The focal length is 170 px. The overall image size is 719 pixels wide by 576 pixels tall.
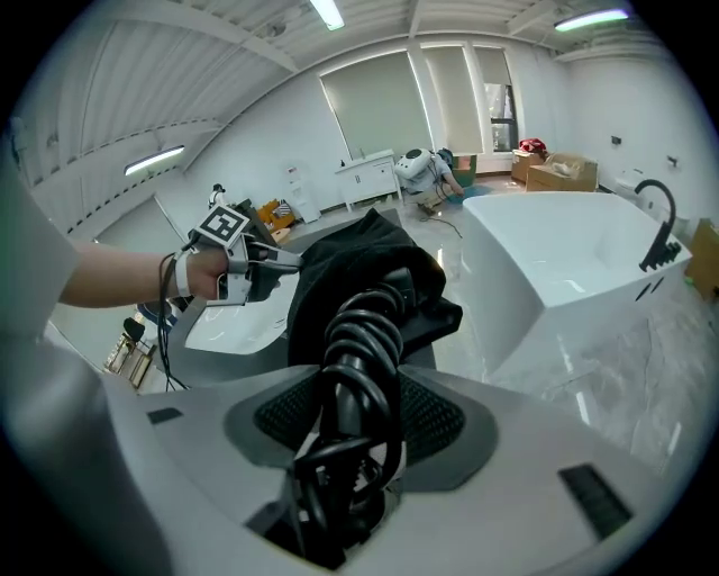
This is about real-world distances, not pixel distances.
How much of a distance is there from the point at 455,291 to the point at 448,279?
0.421 feet

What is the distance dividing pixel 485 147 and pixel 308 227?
3832 mm

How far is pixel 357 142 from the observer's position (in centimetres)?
257.6

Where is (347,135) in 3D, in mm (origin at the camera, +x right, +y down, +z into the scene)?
(-228, -2689, 2502)

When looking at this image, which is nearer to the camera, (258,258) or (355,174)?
(258,258)

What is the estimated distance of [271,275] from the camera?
10.60 inches

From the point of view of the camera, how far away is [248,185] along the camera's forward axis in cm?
302.5

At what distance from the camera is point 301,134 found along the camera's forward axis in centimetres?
245.2

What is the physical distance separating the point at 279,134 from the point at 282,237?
2502 mm

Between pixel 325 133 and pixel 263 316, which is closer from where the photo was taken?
pixel 263 316

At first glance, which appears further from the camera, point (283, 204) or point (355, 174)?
point (283, 204)

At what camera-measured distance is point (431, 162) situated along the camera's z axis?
1580 millimetres

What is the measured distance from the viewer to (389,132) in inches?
95.23

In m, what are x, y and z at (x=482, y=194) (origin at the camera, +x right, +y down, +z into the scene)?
(1.838, -1.335, 2.038)

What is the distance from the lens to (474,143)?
2.287 m

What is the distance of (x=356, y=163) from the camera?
2.421 meters

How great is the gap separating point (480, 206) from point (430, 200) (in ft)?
4.523
